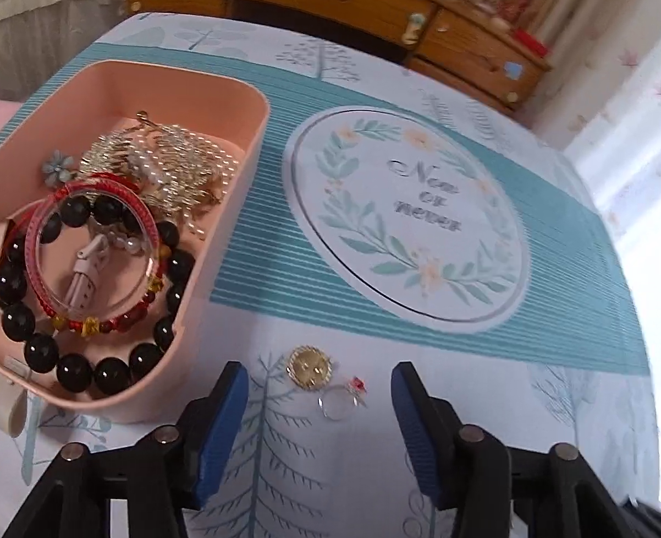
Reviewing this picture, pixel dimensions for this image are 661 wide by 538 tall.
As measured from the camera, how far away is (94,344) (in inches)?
4.53

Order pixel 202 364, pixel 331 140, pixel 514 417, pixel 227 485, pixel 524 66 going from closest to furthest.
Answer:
pixel 227 485, pixel 202 364, pixel 514 417, pixel 331 140, pixel 524 66

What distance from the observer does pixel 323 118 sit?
0.791ft

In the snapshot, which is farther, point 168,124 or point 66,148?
point 168,124

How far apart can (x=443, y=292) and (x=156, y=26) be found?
0.38m

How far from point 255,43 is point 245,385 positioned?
321mm

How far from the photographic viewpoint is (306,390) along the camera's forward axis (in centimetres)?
13.8

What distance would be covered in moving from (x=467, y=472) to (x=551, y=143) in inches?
33.81

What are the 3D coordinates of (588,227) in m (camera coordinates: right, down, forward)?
(0.317, -0.053, 0.325)

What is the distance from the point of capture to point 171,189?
6.02 inches

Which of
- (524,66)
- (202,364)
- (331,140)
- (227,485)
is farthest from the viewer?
(524,66)

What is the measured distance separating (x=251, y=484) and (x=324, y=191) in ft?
0.53

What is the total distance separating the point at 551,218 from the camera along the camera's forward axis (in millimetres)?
290

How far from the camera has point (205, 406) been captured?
84mm

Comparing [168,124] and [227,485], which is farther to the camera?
[168,124]

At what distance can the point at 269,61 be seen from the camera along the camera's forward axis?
0.27m

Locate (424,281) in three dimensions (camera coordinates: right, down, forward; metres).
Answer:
(0.054, 0.007, 0.190)

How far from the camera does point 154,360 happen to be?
0.11 metres

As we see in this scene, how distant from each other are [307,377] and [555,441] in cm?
17.1

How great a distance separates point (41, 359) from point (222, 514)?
0.298 feet

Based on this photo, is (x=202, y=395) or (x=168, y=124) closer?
(x=202, y=395)

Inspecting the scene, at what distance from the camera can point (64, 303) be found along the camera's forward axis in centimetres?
10.1

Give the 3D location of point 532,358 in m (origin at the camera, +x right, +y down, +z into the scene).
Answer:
(0.134, 0.058, 0.189)
